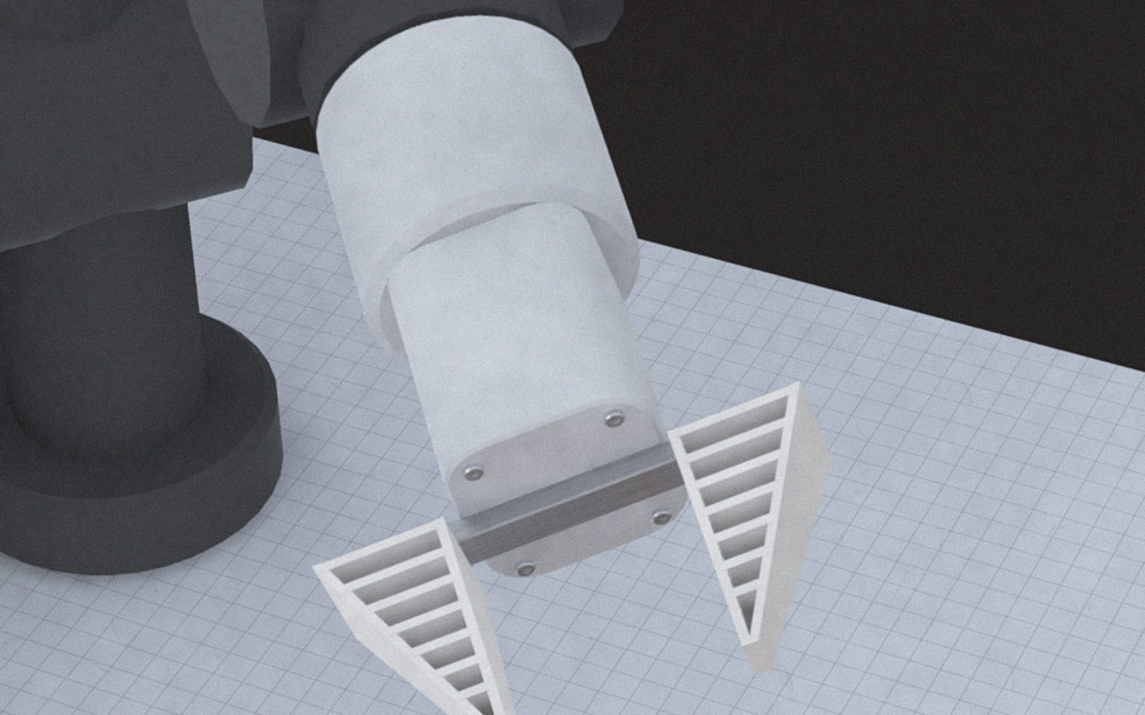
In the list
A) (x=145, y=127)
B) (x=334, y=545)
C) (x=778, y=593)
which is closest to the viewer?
(x=778, y=593)

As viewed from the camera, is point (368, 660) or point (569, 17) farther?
point (368, 660)

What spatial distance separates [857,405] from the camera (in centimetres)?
143.6

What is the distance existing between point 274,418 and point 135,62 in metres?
0.166

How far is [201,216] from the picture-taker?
153.5 centimetres

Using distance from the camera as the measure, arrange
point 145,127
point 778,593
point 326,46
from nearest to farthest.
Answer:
point 778,593
point 326,46
point 145,127

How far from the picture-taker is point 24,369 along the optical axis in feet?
4.453

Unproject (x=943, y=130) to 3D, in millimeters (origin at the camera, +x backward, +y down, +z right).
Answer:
(-1726, -98, 160)

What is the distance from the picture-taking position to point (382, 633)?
0.892 meters

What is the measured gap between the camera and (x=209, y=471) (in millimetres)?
1364

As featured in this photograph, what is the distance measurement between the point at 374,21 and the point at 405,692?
40.3cm

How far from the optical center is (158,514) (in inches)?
53.45

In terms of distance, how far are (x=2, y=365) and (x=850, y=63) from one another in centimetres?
46.9

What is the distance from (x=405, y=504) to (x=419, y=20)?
0.452m

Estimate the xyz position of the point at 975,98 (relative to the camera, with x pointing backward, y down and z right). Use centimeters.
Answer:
(-170.8, -11.1, 17.2)

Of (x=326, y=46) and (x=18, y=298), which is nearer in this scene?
(x=326, y=46)

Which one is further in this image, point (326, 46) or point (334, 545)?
point (334, 545)

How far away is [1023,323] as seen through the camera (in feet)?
5.809

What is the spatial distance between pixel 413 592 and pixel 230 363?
20.60 inches

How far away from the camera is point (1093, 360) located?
4.763 ft

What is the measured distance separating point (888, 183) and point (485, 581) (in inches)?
17.77

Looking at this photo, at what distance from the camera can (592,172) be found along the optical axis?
0.947 m

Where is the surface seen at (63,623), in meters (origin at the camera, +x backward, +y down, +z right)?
(-1.357, 0.090, -0.173)
